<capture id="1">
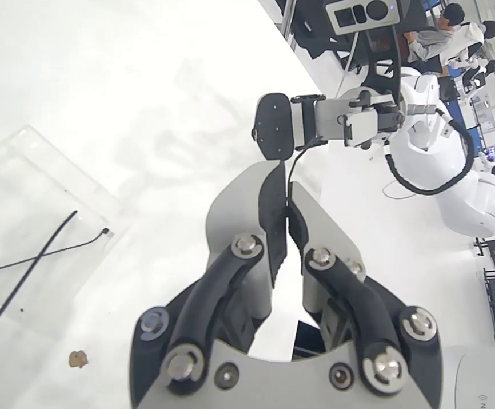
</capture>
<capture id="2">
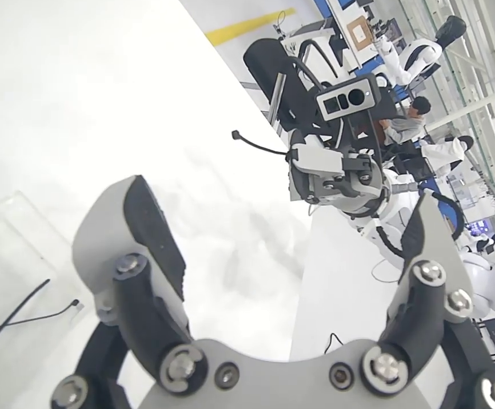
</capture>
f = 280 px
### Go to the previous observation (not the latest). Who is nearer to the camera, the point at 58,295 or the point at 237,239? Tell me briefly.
The point at 237,239 is the nearer one.

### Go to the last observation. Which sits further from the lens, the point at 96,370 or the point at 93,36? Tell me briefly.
The point at 93,36 sits farther back.

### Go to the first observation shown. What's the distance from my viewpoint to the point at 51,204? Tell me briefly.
Looks like 21.9 centimetres.

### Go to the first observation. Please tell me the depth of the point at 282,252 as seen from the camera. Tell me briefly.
I'd say 12.2 centimetres.

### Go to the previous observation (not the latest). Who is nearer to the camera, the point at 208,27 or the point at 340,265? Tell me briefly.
The nearer one is the point at 340,265.

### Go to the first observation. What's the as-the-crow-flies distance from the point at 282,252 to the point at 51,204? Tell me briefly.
Just about 18.9 centimetres.

